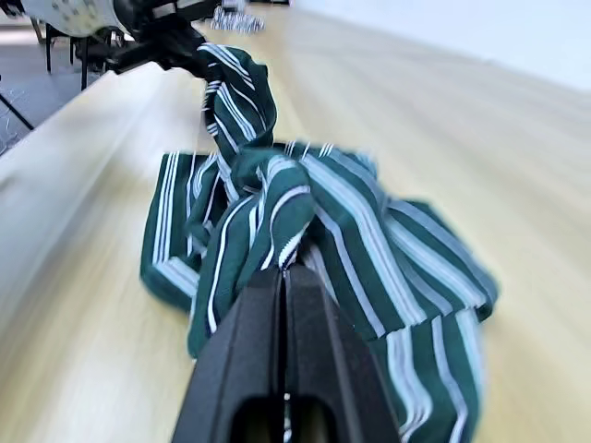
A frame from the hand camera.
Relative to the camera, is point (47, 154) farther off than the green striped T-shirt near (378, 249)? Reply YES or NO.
YES.
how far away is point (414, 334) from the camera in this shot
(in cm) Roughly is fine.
14 cm.
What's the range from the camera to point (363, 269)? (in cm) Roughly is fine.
16 cm.
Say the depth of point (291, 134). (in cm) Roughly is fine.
33 cm.
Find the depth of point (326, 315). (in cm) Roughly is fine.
7 cm.
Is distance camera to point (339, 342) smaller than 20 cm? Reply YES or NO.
YES.
